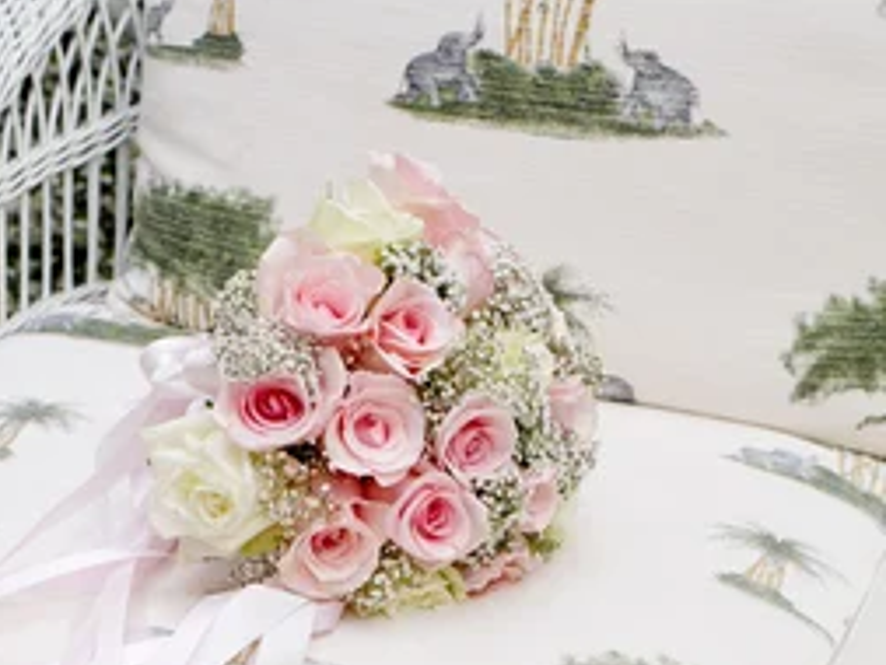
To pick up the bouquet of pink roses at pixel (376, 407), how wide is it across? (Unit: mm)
214 mm.
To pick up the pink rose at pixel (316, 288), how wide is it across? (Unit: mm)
60 mm.
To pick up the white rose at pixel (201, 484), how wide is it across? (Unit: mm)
77 mm.
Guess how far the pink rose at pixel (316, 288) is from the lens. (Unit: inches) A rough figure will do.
76 in.
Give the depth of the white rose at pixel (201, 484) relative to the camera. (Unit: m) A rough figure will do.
1.95 m.
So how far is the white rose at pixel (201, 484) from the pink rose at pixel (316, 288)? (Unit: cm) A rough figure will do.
12 cm.
